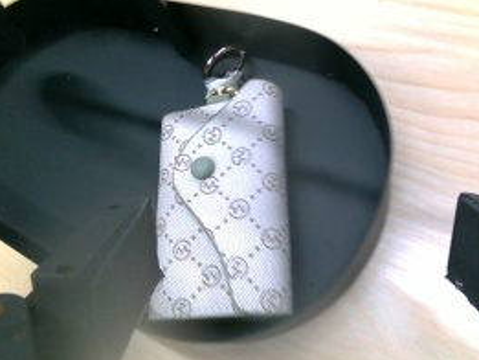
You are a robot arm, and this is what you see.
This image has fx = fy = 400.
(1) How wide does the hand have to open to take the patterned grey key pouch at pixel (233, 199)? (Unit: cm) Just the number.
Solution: 6
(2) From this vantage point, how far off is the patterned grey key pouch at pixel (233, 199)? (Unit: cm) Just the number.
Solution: 17
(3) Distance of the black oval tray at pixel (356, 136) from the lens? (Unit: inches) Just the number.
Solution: 7
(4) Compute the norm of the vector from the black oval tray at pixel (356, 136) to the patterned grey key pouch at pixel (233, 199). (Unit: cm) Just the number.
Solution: 7
